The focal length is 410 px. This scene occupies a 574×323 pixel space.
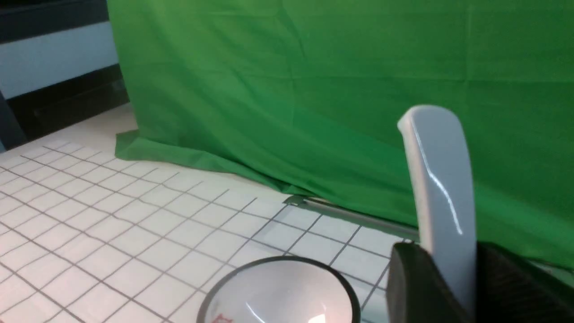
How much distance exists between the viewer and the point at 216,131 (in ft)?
1.843

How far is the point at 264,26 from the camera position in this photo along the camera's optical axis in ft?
1.486

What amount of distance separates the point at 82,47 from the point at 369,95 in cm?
153.7

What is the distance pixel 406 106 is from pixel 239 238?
8.66 inches

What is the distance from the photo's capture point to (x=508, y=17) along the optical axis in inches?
12.20

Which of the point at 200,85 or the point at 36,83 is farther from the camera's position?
the point at 36,83

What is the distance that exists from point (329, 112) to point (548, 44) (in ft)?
0.686

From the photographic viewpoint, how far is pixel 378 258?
389 mm

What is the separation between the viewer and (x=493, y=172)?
0.366 meters

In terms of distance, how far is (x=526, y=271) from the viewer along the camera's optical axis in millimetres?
92

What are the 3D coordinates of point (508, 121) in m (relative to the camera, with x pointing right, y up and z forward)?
(0.178, 0.039, 0.341)

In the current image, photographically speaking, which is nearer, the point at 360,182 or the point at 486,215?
the point at 486,215

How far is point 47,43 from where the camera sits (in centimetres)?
147.7

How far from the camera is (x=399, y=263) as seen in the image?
0.323ft

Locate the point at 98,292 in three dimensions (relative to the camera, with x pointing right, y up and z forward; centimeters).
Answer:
(-18.9, -11.8, 39.2)

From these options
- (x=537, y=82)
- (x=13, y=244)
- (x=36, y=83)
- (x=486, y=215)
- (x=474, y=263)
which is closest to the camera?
(x=474, y=263)

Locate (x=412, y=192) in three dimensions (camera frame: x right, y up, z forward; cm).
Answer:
(11.9, -2.4, 41.5)

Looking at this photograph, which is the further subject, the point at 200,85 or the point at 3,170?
the point at 3,170

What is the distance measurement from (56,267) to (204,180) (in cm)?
20.3

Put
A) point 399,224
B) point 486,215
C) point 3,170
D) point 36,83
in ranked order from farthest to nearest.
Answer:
point 36,83, point 3,170, point 399,224, point 486,215

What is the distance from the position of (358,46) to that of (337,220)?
18.5cm

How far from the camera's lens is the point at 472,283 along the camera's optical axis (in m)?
0.107

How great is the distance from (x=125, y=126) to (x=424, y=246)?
0.776 m
